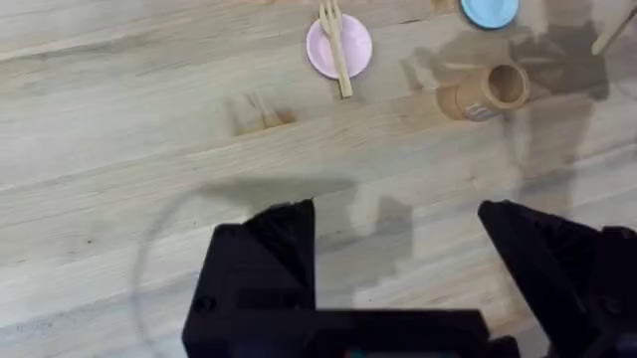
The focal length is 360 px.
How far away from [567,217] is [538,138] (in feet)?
0.353

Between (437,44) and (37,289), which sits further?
(437,44)

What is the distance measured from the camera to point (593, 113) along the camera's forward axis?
482 millimetres

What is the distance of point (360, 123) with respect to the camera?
43.7 cm

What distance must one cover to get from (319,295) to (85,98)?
339 mm

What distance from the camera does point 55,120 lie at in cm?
38.9

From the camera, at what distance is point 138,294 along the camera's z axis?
0.390 meters

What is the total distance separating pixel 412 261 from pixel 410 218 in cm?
5.1

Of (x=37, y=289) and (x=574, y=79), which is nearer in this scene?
(x=37, y=289)

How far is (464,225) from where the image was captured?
447mm

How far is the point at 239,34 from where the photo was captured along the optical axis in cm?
42.3

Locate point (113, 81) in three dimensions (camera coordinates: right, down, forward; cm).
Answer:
(-22.3, -11.2, 40.0)

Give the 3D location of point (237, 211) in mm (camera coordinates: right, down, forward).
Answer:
(-89, 32, 410)

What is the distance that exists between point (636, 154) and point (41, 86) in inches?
28.97

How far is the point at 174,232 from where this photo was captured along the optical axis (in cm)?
39.9

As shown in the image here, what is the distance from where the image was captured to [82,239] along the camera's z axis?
15.18 inches

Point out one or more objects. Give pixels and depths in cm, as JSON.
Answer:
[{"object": "pink plate", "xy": [356, 47], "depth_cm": 43.6}]

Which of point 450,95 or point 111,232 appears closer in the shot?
point 111,232
